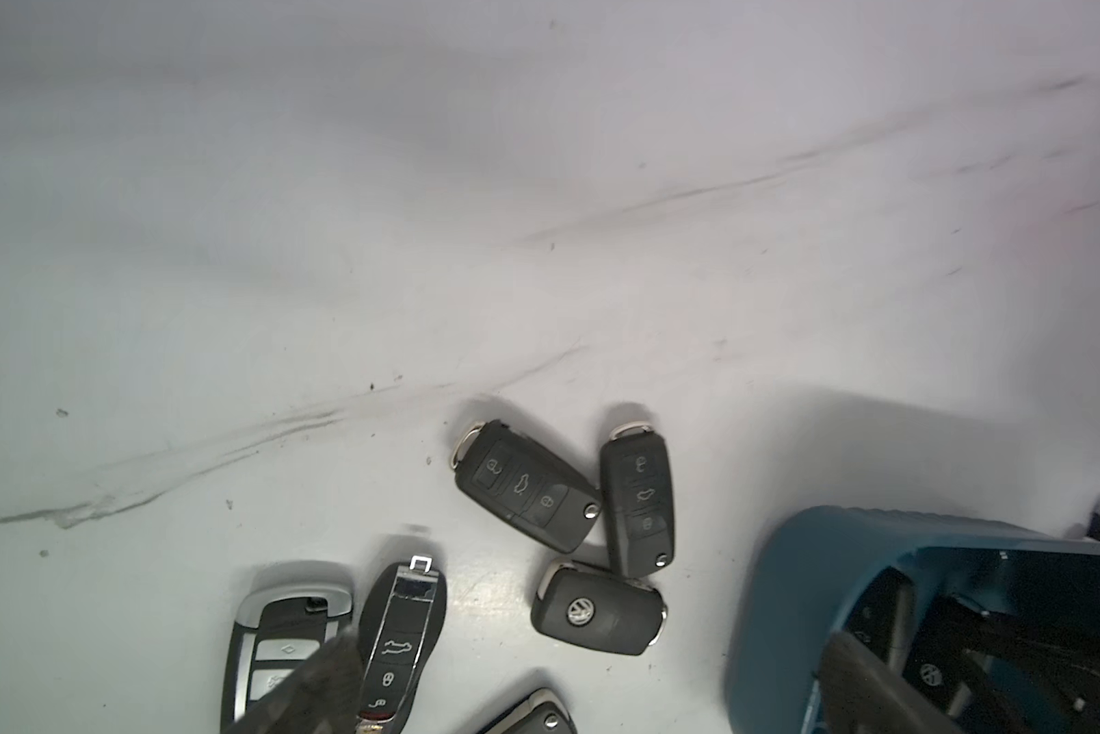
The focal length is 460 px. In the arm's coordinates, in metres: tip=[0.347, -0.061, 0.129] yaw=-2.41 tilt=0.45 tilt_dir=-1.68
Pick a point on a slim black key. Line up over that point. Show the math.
Slim black key: at (513, 474)
Going straight down, the gripper lands at: (488, 478)
Offset right in the image ≈ 0.010 m
Offset up in the image ≈ 0.001 m
Image right, in the arm's axes = (cos(yaw), sin(yaw)) = (cos(-2.41), sin(-2.41)) = (-0.744, -0.668)
Image up, in the arm's axes = (-sin(yaw), cos(yaw)) = (0.668, -0.744)
Move = offset right × image right + offset up × image up = 0.010 × (-0.744, -0.668) + 0.001 × (0.668, -0.744) = (-0.007, -0.007) m
Goal = tip + move = (0.347, -0.061) + (-0.007, -0.007) = (0.340, -0.068) m
Length of the move = √((-0.007)² + (-0.007)²) = 0.010 m
Lined up to begin with (within 0.02 m)? 0.010 < 0.02, so yes
